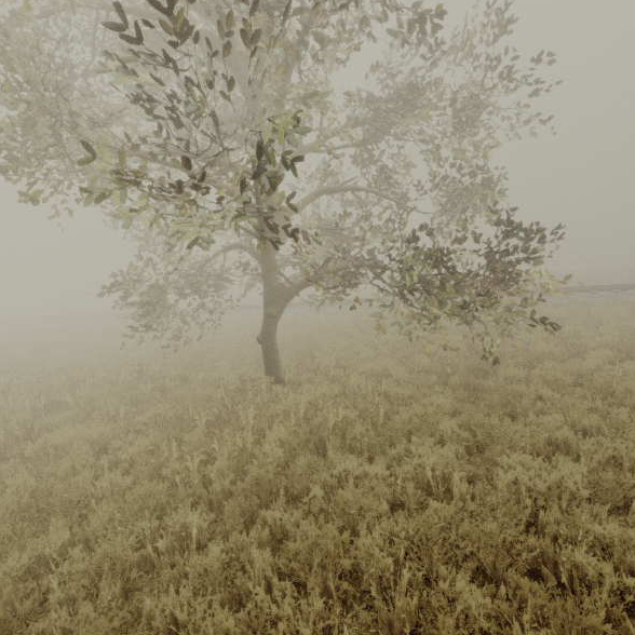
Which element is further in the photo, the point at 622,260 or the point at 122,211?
the point at 622,260

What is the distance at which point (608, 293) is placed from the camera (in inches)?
703

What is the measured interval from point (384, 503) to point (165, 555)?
266 centimetres

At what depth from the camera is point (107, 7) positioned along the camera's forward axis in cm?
766

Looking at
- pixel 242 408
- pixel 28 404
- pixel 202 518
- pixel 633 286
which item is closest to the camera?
pixel 202 518

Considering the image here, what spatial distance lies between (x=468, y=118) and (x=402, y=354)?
706 cm

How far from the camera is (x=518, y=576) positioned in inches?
132

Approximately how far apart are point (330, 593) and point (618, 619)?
2.49 metres

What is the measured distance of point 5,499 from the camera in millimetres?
4980

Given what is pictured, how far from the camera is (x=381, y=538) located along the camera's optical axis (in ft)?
12.7

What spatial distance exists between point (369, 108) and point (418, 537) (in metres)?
8.38

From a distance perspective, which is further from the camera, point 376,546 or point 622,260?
point 622,260

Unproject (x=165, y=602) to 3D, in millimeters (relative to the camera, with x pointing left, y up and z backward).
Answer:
(1438, -2701, -3419)

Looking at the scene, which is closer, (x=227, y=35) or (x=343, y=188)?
(x=227, y=35)

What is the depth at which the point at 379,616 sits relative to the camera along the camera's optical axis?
3.14 metres

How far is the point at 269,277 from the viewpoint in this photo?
29.1 feet

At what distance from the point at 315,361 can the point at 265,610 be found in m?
7.82

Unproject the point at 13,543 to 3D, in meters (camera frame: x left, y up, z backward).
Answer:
(3.58, -2.66, -4.27)

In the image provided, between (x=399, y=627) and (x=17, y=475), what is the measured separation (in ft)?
19.0

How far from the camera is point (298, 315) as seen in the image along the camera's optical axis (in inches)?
815

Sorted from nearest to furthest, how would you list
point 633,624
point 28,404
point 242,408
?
point 633,624, point 242,408, point 28,404

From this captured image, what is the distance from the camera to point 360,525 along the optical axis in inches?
162
